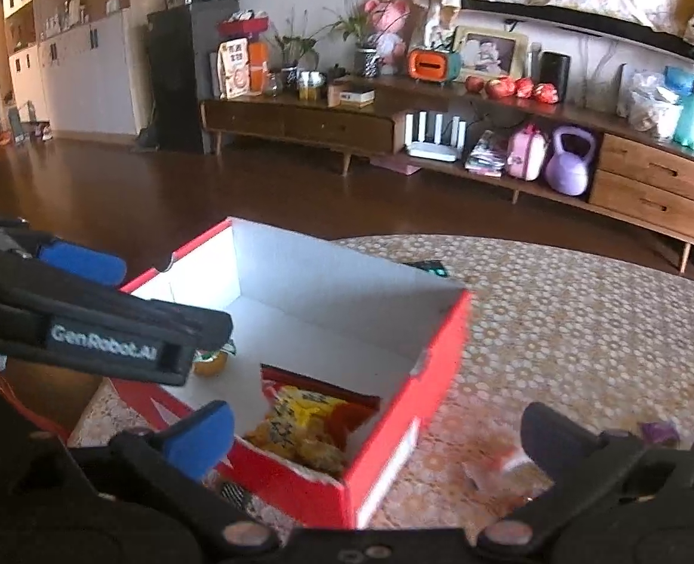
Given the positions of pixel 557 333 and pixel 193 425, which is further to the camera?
pixel 557 333

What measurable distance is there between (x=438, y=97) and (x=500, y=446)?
173.9 cm

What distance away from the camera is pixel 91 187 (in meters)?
2.302

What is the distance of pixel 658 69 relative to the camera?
4.494 ft

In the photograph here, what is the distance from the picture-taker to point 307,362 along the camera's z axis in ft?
1.483

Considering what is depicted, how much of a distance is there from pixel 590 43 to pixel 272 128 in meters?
1.563

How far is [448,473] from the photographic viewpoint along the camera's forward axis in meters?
0.343

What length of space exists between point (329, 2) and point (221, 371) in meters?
2.170

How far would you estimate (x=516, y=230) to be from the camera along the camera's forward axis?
5.526 ft

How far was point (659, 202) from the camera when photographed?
1361mm

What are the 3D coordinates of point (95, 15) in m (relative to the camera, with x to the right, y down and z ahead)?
(-2.057, -2.147, 2.676)

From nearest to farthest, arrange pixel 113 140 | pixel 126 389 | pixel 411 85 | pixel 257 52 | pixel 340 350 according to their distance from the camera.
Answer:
pixel 126 389, pixel 340 350, pixel 411 85, pixel 257 52, pixel 113 140

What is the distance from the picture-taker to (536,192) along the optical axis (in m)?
1.633

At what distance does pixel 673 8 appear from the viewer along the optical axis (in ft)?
3.671

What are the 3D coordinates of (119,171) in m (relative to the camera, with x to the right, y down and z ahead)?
(-1.421, -0.694, 2.453)

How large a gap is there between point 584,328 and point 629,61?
1.641 meters

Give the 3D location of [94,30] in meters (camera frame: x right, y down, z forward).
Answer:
(-1.857, -1.829, 2.464)

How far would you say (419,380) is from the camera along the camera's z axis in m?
0.307

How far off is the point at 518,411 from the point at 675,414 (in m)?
0.187

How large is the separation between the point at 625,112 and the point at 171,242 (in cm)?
193.9

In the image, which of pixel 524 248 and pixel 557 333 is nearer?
pixel 557 333

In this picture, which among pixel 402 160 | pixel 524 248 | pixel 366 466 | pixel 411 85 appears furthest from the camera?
pixel 402 160
